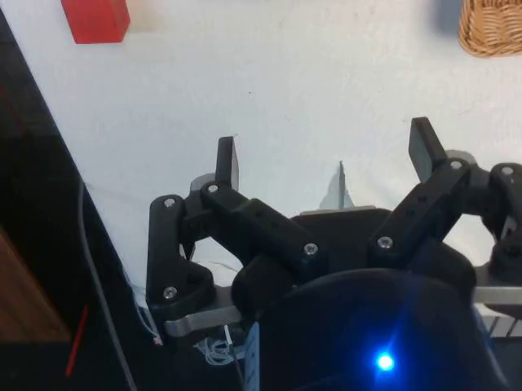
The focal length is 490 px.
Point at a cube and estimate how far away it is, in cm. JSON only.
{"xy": [95, 19], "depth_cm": 50.1}
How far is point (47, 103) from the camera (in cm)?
63.9
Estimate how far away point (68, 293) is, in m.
1.210
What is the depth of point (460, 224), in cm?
79.3
